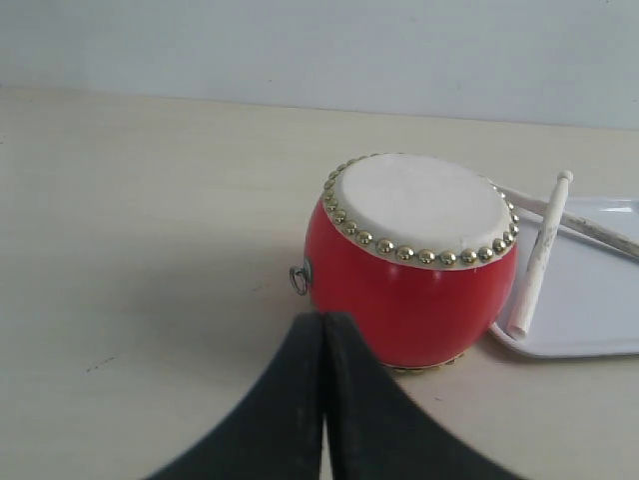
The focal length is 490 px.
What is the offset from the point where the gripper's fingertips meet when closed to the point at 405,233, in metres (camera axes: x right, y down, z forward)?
(0.047, -0.023, 0.154)

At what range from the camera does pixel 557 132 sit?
0.681m

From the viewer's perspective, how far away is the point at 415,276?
0.269 metres

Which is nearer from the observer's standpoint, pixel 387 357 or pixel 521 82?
pixel 387 357

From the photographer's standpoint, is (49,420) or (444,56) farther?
(444,56)

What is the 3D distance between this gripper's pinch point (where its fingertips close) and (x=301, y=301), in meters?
0.256

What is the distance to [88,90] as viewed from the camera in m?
0.655

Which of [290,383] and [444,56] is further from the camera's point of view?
[444,56]

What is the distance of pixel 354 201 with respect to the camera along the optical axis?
294 millimetres

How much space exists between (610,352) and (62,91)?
2.201 feet

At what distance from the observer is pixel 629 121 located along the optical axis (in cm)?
70.2

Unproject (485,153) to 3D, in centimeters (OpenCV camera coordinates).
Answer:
(20.7, -7.9, 60.9)

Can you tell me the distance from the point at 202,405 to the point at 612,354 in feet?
0.942

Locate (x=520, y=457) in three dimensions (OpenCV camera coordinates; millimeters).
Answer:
(117, 138, 287)

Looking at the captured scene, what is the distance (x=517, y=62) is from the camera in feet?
2.127

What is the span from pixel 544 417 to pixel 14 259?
0.394 metres

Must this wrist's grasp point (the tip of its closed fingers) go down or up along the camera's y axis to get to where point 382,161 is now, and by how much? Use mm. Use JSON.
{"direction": "up", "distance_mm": 71}

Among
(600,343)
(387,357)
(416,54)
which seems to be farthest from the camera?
(416,54)

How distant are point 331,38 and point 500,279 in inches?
17.06

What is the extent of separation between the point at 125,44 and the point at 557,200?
52.9 cm

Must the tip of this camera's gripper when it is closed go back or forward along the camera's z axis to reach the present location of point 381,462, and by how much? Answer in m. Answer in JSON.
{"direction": "back", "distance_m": 0.058}

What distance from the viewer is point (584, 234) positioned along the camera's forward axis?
1.516 feet

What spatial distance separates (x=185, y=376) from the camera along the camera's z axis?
0.312 metres

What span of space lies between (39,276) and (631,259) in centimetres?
49.9

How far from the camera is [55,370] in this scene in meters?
0.307

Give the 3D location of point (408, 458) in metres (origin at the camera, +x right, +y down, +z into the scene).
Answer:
(0.011, 0.030, 0.062)

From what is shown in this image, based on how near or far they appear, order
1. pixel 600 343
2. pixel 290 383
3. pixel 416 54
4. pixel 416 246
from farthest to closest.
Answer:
1. pixel 416 54
2. pixel 600 343
3. pixel 416 246
4. pixel 290 383
